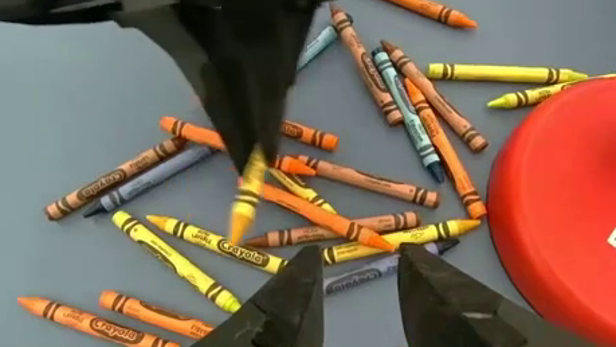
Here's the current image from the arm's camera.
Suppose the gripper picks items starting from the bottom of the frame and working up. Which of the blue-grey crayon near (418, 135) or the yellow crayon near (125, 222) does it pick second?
The blue-grey crayon
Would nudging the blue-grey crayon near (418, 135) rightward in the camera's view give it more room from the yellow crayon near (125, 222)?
Yes
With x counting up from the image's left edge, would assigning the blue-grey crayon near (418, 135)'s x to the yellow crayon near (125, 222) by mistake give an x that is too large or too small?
Too large
